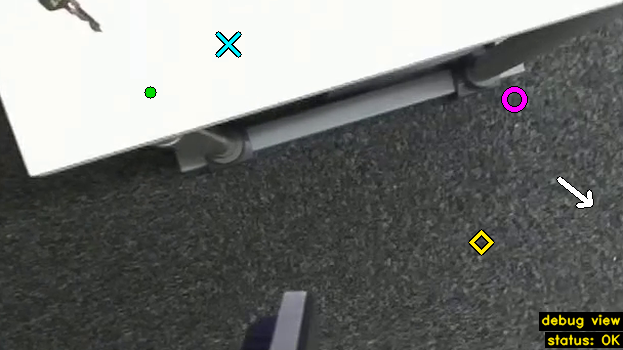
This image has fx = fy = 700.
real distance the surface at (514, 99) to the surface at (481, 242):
0.27 meters
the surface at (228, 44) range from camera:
0.50 meters
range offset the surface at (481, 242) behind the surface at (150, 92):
0.78 meters
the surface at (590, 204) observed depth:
1.28 meters
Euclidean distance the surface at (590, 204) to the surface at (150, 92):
1.01 meters
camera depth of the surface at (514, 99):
1.28 meters
